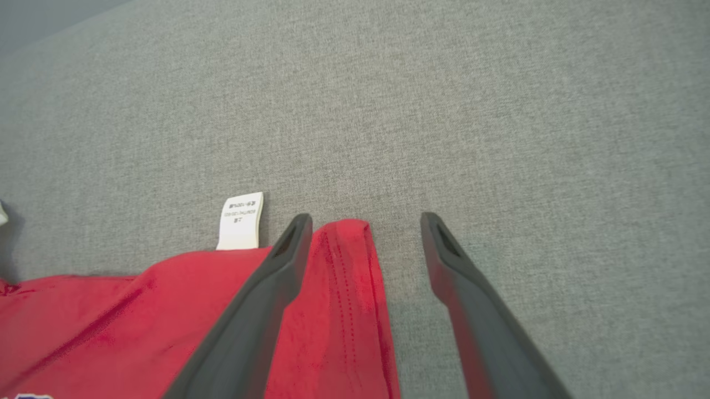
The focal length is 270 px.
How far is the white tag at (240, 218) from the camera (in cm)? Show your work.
Real span ≈ 3.0 cm
Endpoints: (237, 249), (243, 195)
Span in pixels = √((243 - 237)² + (249 - 195)²) = 54 px
Depth = focal length · real span / span in pixels = 270 · 3.0 / 54 = 15.0 cm
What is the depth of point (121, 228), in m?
0.170
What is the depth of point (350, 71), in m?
0.166
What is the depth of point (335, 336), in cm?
13.2
